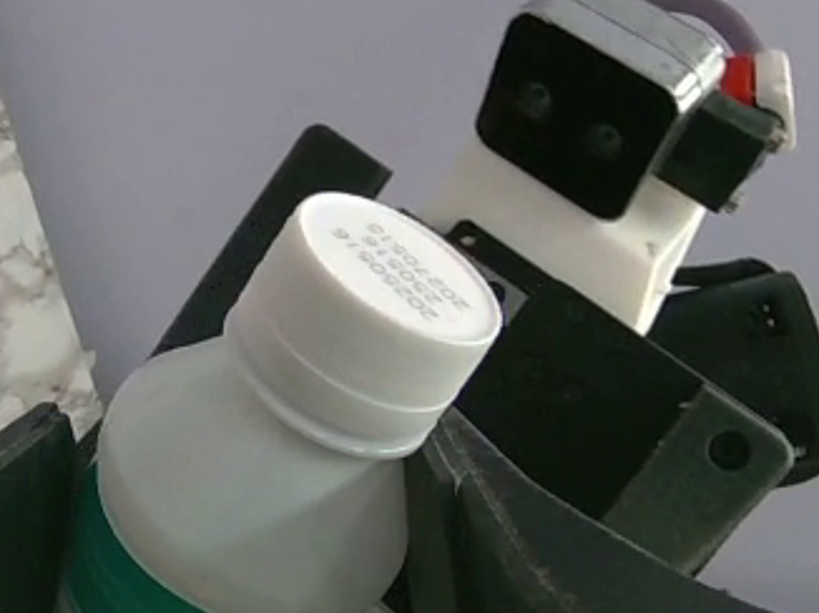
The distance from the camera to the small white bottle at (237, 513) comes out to 11.7 cm.
